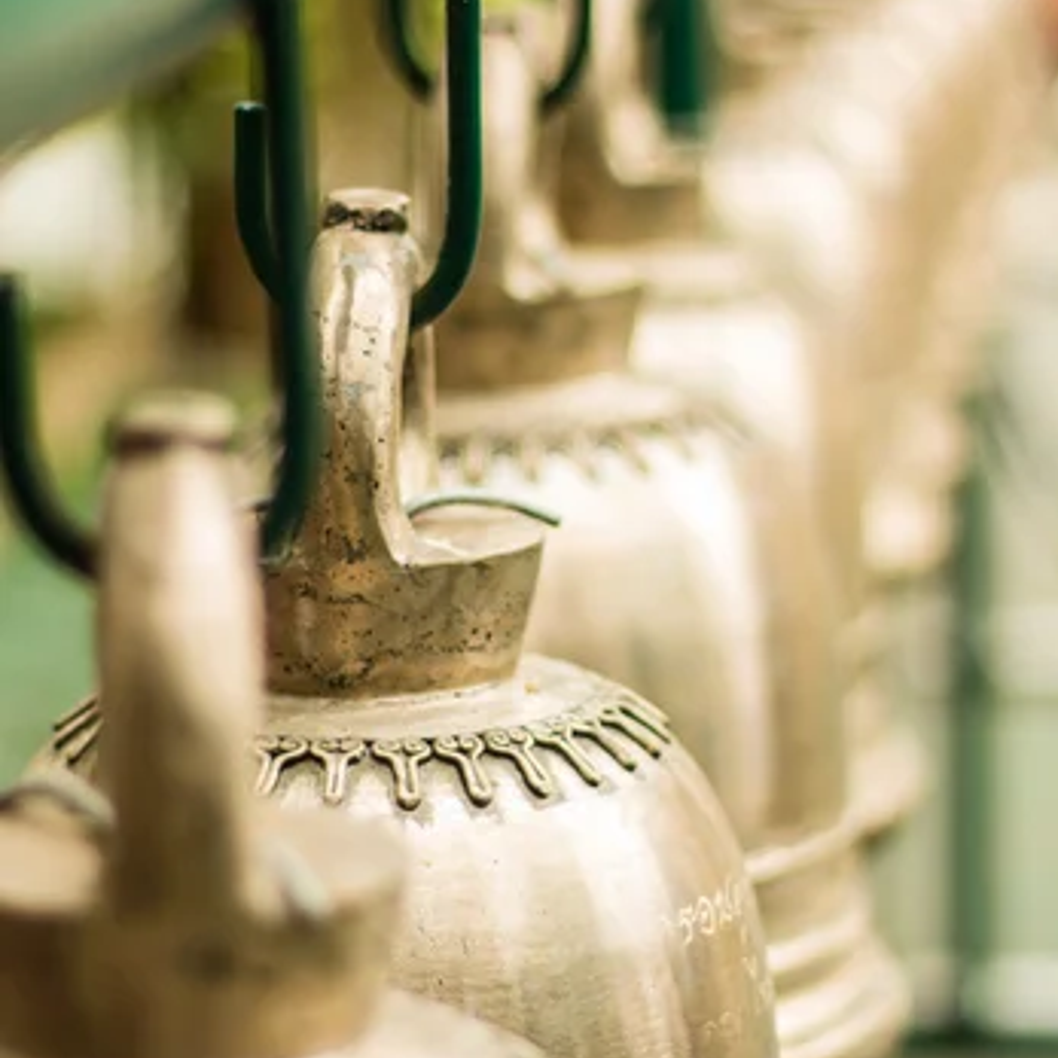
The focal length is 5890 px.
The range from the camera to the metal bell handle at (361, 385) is 151.9cm.
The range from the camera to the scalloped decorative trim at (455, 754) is 151.5cm.
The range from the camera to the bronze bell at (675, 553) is 186.2cm.
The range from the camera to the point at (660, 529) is 185.6cm.
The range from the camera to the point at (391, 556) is 153.1cm.
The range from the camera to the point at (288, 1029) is 126.6cm.
